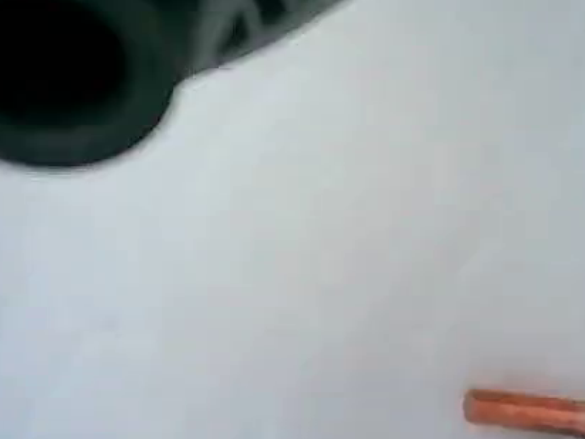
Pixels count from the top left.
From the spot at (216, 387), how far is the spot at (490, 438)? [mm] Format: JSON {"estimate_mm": 139}
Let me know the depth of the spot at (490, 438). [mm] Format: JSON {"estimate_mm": 310}
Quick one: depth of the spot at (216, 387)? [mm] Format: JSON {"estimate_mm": 324}
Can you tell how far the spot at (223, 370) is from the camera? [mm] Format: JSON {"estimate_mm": 327}
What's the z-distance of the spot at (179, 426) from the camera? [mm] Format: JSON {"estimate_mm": 320}
